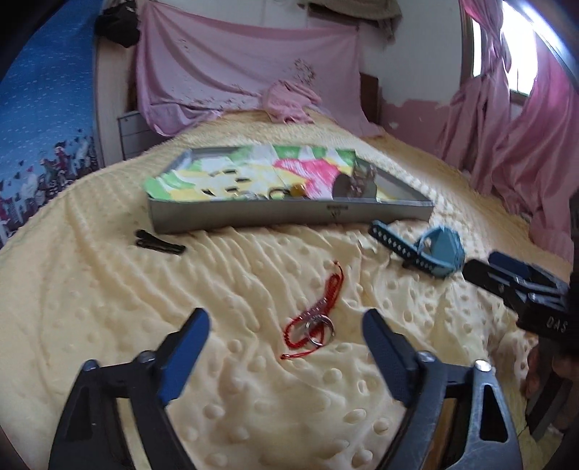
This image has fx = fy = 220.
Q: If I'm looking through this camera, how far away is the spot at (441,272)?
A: 182mm
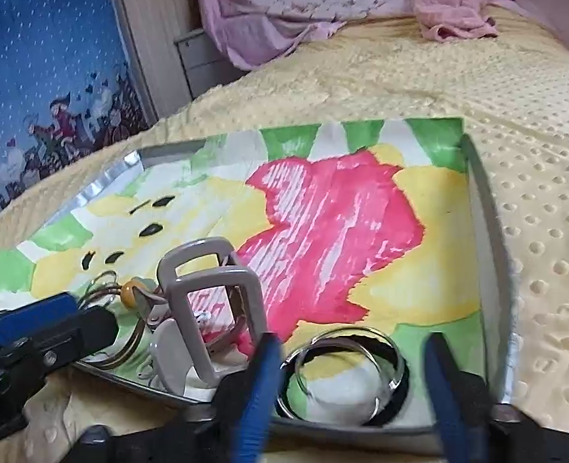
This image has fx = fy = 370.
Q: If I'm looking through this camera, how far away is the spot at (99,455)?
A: 64mm
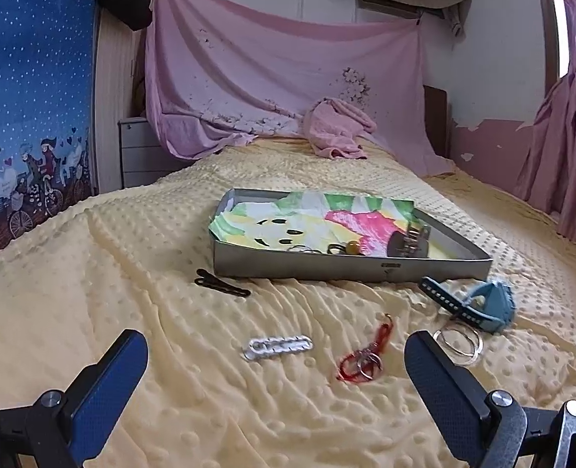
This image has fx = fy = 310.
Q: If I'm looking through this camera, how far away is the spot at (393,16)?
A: 1554mm
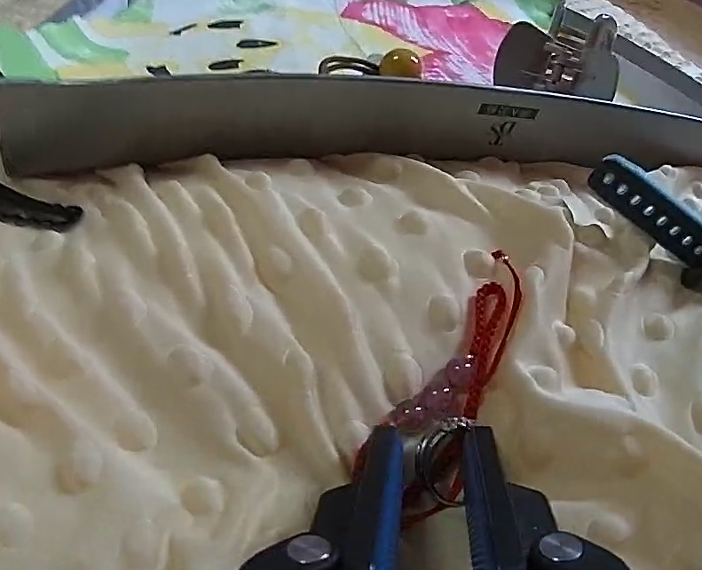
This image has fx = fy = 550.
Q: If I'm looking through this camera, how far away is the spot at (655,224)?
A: 160mm
